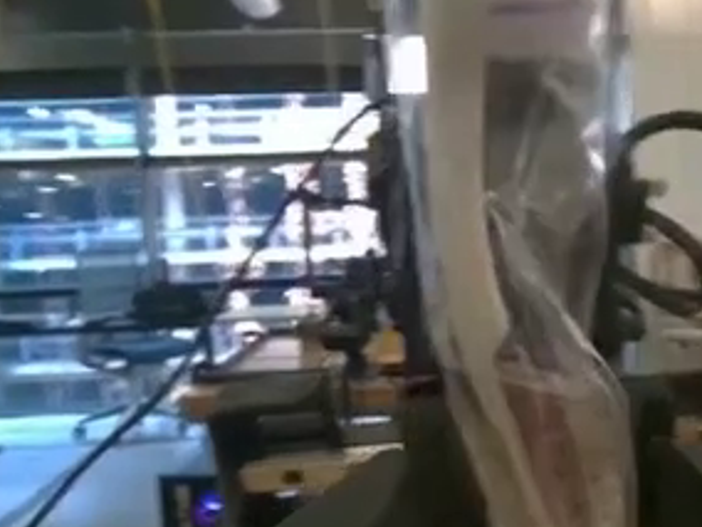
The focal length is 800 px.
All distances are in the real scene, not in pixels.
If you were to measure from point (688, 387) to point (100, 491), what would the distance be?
13.593 feet

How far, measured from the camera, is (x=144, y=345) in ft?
15.381

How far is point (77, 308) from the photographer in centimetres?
470.8

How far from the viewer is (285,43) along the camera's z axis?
4.691 metres

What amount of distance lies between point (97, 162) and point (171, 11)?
3.056 feet

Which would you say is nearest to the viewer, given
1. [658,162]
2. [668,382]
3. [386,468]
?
[386,468]

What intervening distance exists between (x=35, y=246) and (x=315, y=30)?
198.1 cm

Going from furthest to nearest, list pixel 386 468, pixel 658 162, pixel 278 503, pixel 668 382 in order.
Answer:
pixel 658 162, pixel 278 503, pixel 668 382, pixel 386 468

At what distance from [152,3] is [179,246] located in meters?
1.331

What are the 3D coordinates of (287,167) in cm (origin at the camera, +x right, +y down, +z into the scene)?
(-33.3, -53.5, 469.7)

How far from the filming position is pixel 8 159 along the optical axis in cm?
483.7

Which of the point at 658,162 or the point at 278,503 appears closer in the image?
the point at 278,503

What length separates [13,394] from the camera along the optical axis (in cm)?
478.3

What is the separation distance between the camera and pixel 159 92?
187.23 inches

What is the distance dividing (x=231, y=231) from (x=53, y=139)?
109.5 cm

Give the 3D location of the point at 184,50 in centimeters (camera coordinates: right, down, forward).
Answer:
(-89.5, -116.6, 473.7)

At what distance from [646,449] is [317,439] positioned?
0.309 ft

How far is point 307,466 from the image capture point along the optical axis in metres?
0.232

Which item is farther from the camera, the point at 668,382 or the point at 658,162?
the point at 658,162

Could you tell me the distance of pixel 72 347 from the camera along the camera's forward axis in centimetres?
475.8

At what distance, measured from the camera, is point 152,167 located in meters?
4.773

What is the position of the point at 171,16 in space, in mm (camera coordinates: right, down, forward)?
(-957, -1350, 4734)
